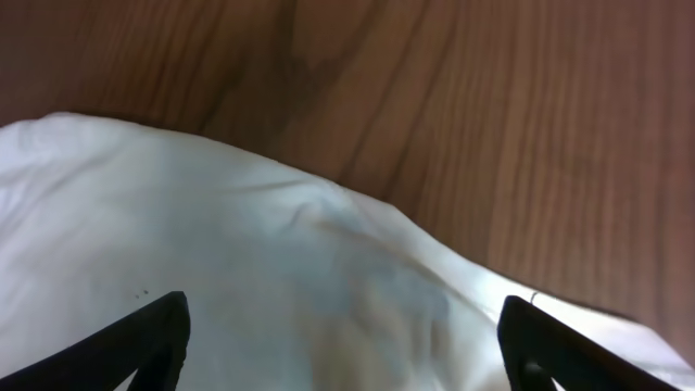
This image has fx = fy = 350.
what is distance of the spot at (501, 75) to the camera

0.154 meters

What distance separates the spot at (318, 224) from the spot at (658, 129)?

0.143 meters

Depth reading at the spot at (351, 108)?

0.162 meters

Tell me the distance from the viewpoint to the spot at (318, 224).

0.154 meters

